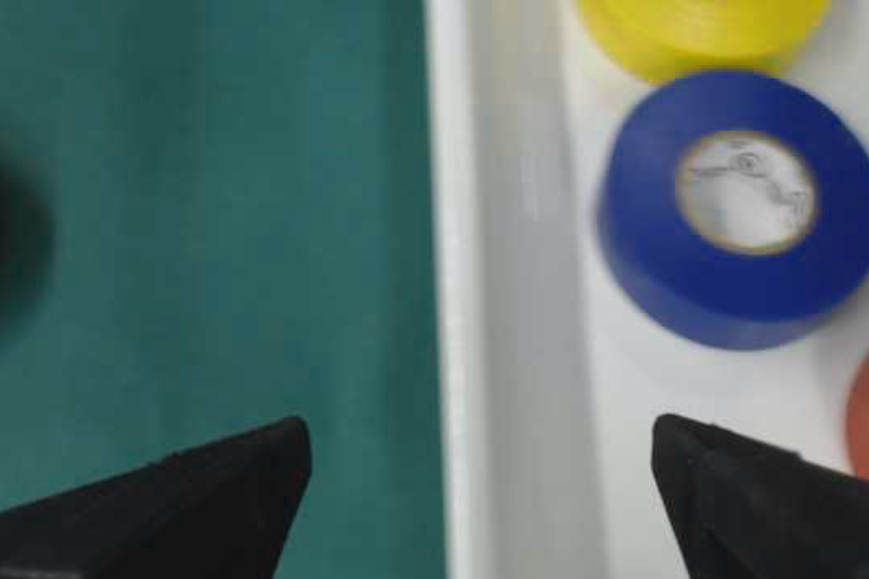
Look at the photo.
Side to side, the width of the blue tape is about 7.2 centimetres.
